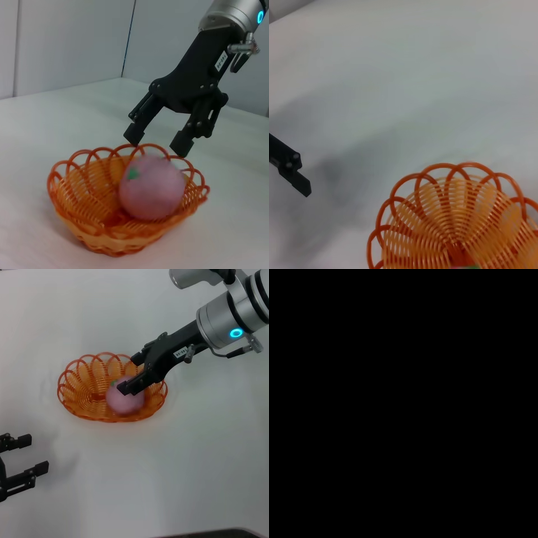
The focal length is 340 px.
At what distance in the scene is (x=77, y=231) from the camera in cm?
25.5

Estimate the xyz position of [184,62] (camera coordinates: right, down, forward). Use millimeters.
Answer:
(45, -64, 306)

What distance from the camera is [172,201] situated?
29.2cm

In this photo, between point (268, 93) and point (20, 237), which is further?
point (268, 93)

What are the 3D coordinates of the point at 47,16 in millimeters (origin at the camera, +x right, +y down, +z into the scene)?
(-145, -197, 571)

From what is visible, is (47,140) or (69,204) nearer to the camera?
(69,204)

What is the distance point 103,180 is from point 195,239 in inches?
3.91

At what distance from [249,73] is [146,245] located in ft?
1.970

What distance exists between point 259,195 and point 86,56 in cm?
45.2

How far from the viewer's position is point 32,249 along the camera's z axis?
25.7 cm

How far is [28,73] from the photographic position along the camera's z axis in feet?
1.897

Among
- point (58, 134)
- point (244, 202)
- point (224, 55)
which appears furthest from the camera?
point (58, 134)

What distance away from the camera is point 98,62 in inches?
29.75

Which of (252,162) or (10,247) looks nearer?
(10,247)

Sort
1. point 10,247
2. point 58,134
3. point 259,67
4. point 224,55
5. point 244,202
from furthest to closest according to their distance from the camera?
point 259,67, point 58,134, point 244,202, point 224,55, point 10,247

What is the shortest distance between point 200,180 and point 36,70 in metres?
0.350

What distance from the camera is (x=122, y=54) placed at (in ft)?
2.757

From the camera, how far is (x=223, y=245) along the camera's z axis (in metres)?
0.307

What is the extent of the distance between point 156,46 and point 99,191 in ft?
1.924

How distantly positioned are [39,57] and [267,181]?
410 mm

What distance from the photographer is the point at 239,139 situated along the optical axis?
0.587m

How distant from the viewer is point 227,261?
28.7 centimetres

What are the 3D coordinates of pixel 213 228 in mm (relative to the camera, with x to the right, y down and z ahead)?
(75, 89, 326)
